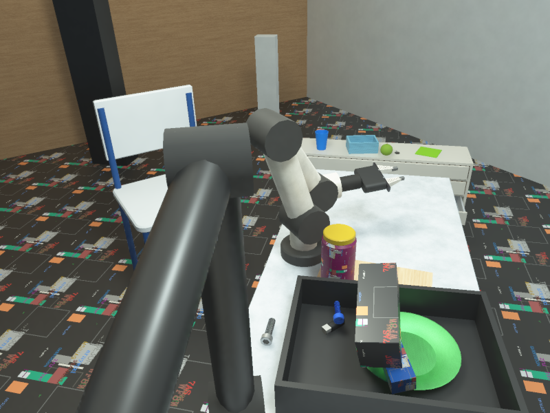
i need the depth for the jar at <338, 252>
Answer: 0.990 m
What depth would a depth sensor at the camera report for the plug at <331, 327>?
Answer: 0.939 m
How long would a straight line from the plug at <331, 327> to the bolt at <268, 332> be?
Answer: 0.133 m
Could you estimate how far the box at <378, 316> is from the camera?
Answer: 0.789 m
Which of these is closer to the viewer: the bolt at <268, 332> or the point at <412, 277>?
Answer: the bolt at <268, 332>
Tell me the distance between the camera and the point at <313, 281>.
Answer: 0.992 m
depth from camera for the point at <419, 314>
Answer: 0.984 m
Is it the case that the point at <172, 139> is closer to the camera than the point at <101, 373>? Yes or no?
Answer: no
